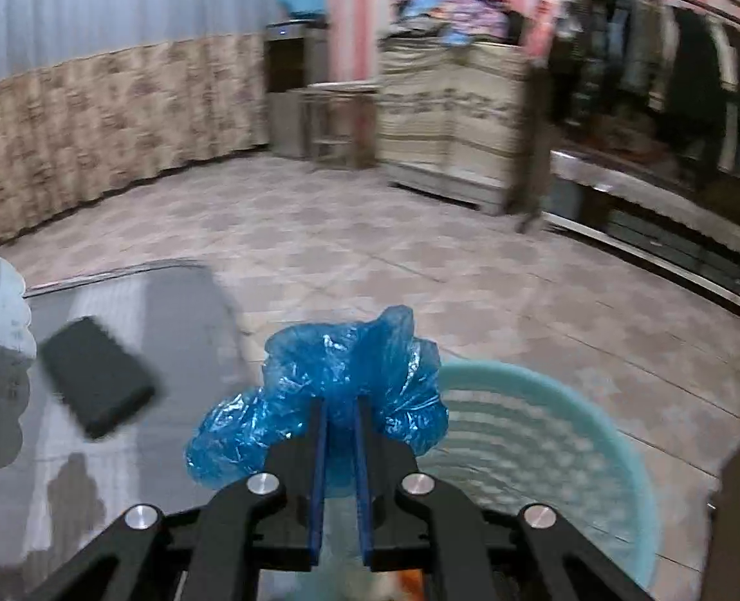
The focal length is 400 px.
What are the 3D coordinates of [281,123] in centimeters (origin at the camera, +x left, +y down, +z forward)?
(63.0, -130.6, 265.6)

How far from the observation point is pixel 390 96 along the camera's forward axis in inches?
75.90

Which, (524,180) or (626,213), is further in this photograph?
(524,180)

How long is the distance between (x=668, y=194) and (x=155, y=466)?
6.572 feet

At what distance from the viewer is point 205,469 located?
0.125 meters

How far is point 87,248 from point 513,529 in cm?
203.9

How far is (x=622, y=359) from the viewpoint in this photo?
107.2 cm

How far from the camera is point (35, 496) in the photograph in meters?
0.186

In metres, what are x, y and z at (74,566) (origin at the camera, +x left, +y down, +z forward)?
(0.049, 0.046, 0.042)

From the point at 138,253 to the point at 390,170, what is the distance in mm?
1407

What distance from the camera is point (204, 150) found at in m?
2.545

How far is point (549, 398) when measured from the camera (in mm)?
291

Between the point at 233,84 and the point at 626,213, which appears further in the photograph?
the point at 233,84

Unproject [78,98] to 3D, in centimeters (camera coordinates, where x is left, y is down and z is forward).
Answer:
(169.1, -121.6, 164.5)

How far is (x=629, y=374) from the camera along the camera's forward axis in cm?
101.5

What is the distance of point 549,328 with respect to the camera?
1.187 metres

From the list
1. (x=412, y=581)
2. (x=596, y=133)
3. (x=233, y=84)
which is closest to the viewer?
(x=412, y=581)

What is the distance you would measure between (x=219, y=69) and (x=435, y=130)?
1645 mm

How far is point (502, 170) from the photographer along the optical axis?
1795 millimetres

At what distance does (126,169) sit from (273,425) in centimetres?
270.3

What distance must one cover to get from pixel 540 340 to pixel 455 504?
1.190m

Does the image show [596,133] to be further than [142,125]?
No

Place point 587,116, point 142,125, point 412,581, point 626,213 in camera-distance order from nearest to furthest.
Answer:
1. point 412,581
2. point 587,116
3. point 626,213
4. point 142,125
